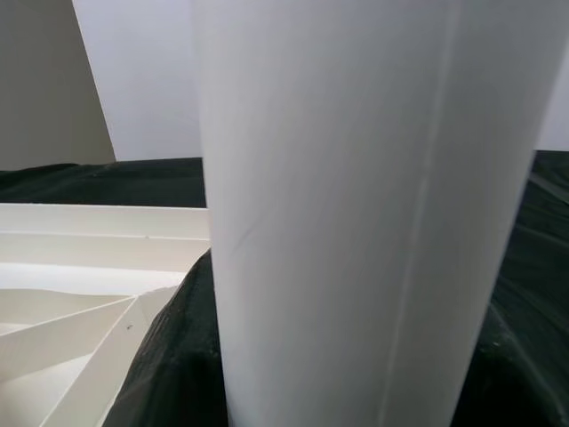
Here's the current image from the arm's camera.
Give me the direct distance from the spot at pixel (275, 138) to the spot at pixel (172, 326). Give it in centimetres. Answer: Looks like 3.8cm.
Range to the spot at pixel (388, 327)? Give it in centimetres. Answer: Looks like 5.4cm.
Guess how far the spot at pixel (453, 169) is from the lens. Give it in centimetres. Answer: Around 4.6cm.
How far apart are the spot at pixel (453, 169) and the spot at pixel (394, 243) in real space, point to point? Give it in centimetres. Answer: Just about 1.2cm.
